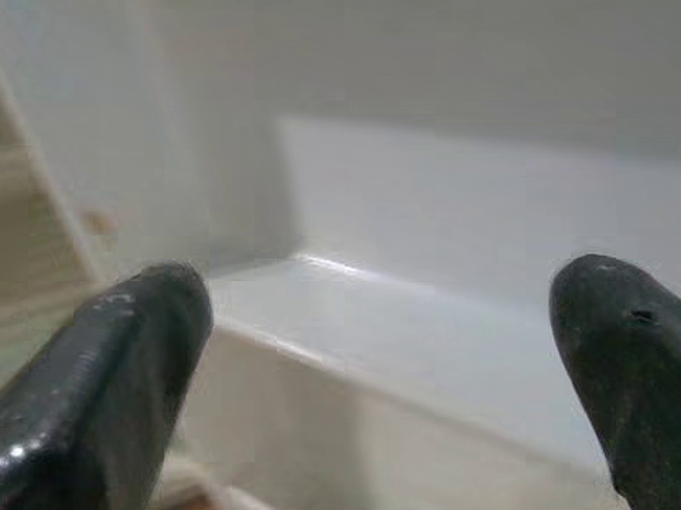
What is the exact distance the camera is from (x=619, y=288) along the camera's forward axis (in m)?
0.083

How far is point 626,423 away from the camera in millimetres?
78

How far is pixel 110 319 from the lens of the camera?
72 millimetres

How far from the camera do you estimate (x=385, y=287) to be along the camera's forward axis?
13.96 inches

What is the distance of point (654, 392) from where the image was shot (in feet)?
0.233

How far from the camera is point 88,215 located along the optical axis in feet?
1.087

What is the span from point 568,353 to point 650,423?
0.87 inches

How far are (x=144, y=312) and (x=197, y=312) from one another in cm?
2.1

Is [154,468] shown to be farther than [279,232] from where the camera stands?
No

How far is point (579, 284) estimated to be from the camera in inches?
3.60

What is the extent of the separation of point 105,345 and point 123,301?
1.0cm

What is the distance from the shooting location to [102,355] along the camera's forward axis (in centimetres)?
6.6

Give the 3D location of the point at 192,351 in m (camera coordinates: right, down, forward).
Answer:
(-0.024, 0.016, 0.096)

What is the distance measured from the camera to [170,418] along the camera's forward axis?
0.287ft

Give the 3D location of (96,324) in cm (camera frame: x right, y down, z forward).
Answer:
(-3.0, 0.9, 7.1)

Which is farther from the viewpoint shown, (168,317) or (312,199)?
(312,199)

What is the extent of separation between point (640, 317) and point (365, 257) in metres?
0.279

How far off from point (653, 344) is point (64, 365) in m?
0.070

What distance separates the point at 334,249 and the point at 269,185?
5.7 centimetres

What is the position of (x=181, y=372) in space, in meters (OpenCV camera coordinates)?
(-0.025, 0.018, 0.090)
